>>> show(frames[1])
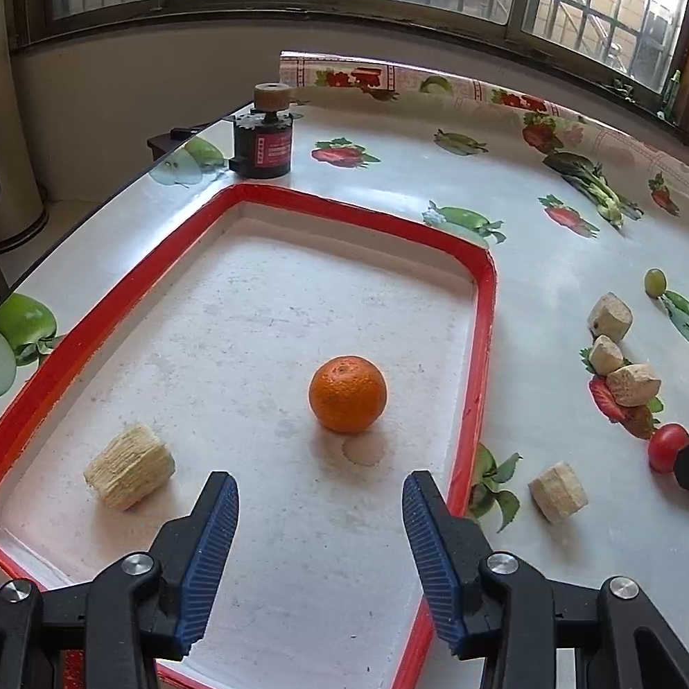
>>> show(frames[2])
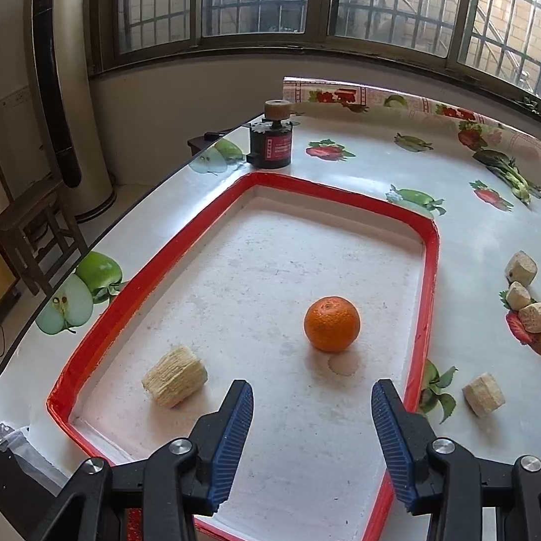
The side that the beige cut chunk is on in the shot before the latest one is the left.
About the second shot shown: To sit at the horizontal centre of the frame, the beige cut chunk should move right.
